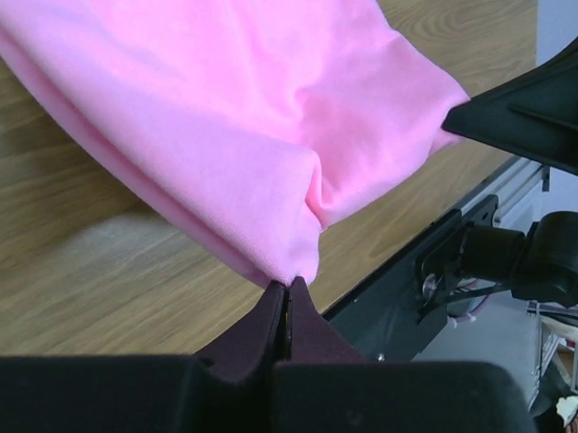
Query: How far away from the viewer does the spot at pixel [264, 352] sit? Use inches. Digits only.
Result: 3.1
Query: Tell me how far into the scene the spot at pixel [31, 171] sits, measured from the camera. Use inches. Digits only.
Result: 7.0
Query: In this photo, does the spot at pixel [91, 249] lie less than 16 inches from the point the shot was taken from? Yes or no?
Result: Yes.
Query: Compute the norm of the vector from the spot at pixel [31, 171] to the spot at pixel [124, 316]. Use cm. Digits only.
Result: 8.3
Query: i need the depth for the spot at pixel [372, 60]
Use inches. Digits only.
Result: 10.4
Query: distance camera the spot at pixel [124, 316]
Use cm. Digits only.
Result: 21.3
